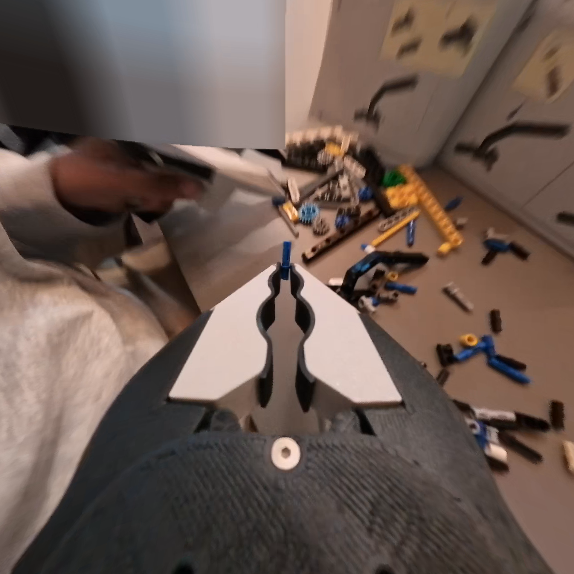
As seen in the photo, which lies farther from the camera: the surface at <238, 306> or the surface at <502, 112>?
surface at <502, 112>
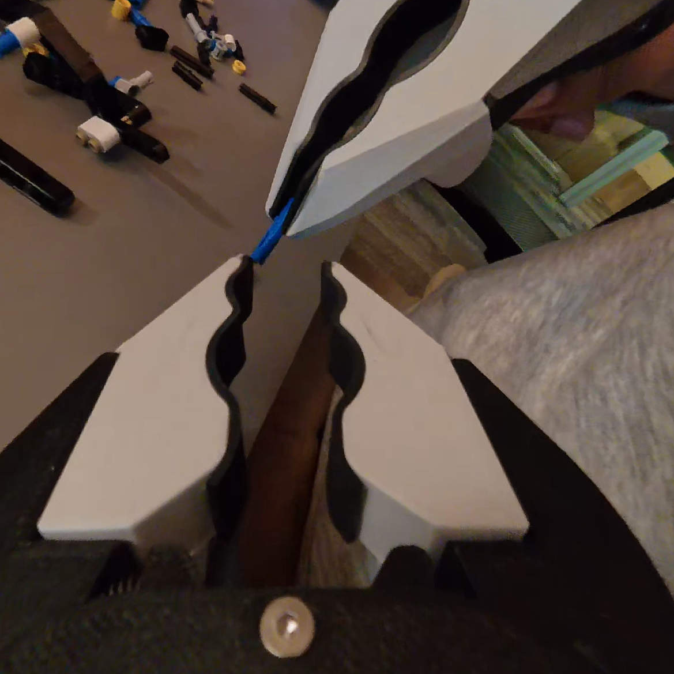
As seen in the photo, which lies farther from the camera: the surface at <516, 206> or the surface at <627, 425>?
surface at <516, 206>
